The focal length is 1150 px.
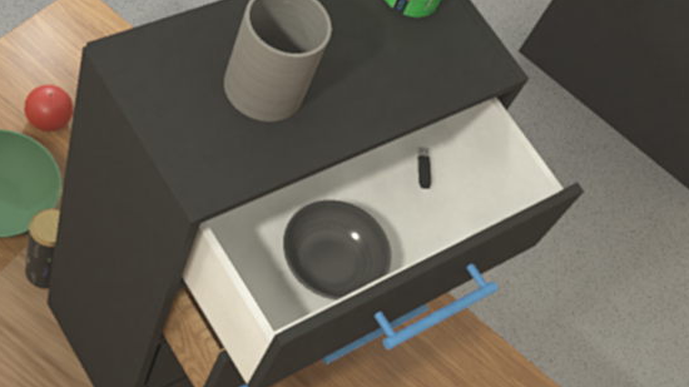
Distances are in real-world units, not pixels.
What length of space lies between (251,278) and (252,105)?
0.614ft

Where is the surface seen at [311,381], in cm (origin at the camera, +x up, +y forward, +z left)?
(-25.9, 159.7, 4.6)

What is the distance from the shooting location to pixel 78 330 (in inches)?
57.65

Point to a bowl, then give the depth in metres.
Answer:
(336, 248), 1.196 metres

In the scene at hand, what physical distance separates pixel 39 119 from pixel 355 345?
650 mm

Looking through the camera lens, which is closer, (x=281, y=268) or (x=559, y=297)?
(x=281, y=268)

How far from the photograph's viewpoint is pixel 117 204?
1159mm

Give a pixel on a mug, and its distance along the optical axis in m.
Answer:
[268,70], 1.023 m

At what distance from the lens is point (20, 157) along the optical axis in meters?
1.62

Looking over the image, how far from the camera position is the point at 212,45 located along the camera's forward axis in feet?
3.66

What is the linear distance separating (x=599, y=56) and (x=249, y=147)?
1.81 meters

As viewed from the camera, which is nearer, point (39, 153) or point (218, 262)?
point (218, 262)

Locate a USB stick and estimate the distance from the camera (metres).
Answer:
(424,168), 1.272 metres

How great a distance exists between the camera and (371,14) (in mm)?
1190

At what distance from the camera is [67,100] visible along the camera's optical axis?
5.412 feet

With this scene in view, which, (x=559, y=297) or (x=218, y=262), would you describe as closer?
(x=218, y=262)

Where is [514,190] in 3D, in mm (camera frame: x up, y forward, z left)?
(3, 1252, -185)

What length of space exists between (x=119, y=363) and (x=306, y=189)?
333 millimetres

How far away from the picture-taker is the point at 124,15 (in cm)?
260.3

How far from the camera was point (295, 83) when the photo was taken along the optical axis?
3.419 feet
